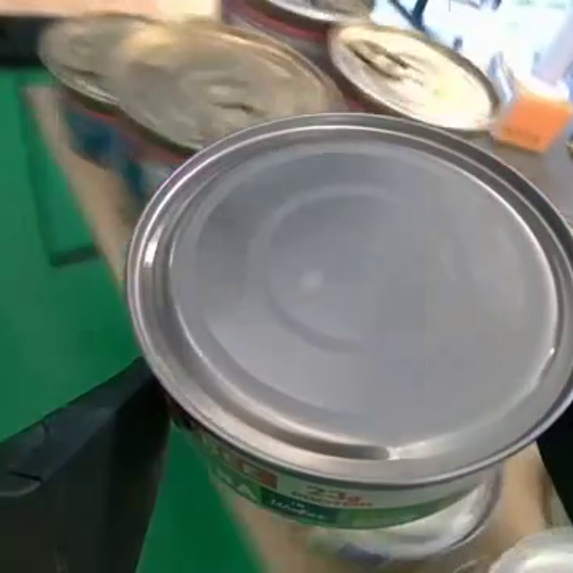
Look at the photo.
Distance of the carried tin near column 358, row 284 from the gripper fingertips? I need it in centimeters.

2.8 cm

